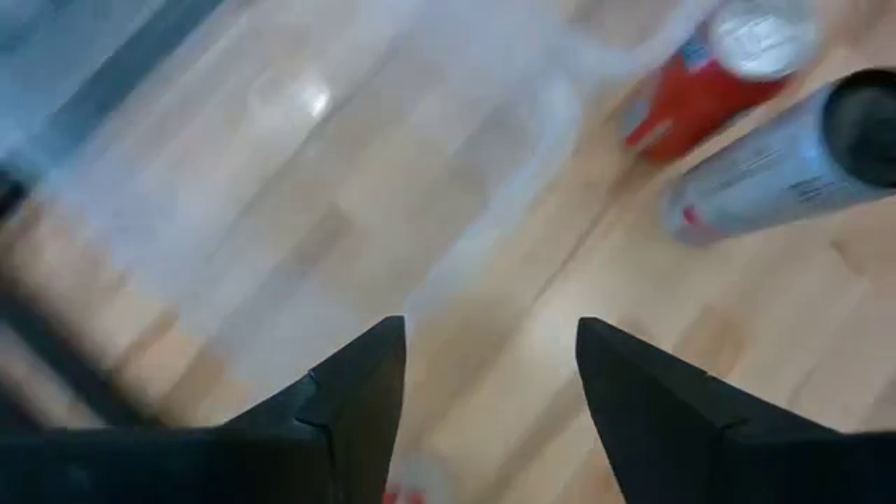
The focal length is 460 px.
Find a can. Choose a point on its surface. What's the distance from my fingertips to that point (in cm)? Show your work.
Where the fingertips would meet: pixel (493, 335), depth ≈ 11.0 cm
Can: pixel (751, 44), depth ≈ 23.1 cm
Ahead = object depth - fingertip depth = 23.1 - 11.0 = 12.1 cm
Right of the fingertips ≈ 14.4 cm
Down from the fingertips ≈ -12.8 cm
Distance = √(ahead² + right² + down²) = √(12.1² + 14.4² + (-12.8)²) = 22.8 cm
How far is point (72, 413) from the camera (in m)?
0.329
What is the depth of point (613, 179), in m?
0.347
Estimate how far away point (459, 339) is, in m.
0.334
